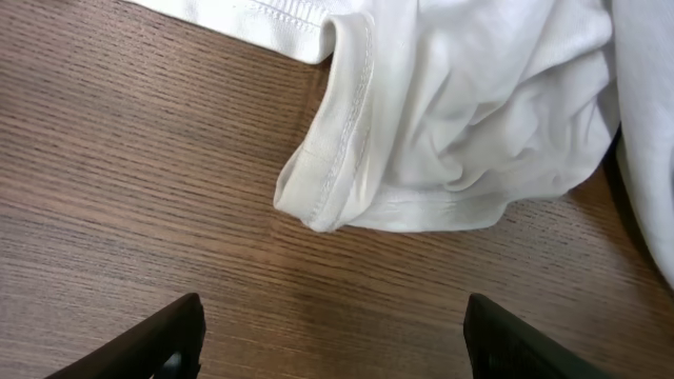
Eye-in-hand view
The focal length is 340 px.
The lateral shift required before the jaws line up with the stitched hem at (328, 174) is 0.3 cm left.
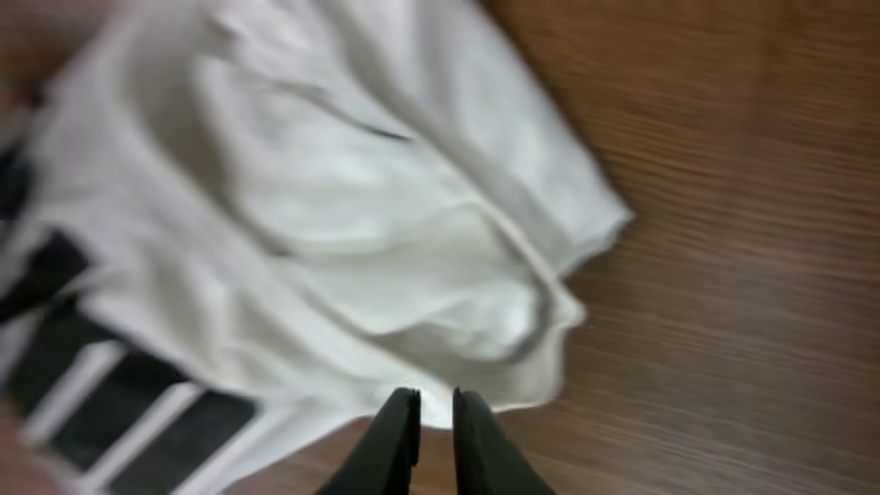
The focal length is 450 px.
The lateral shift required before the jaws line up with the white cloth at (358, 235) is 3.2 cm left.
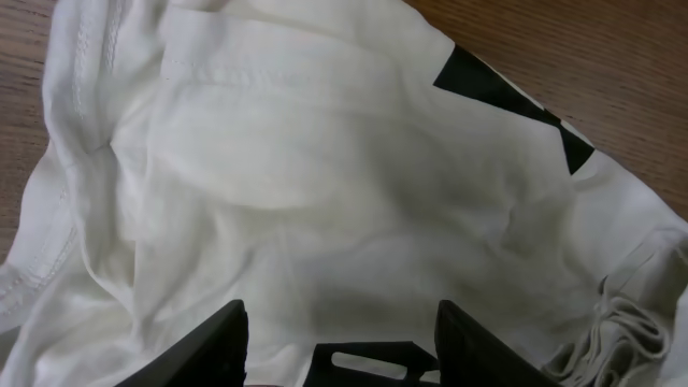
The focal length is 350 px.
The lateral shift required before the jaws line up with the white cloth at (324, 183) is 0.8 cm left.
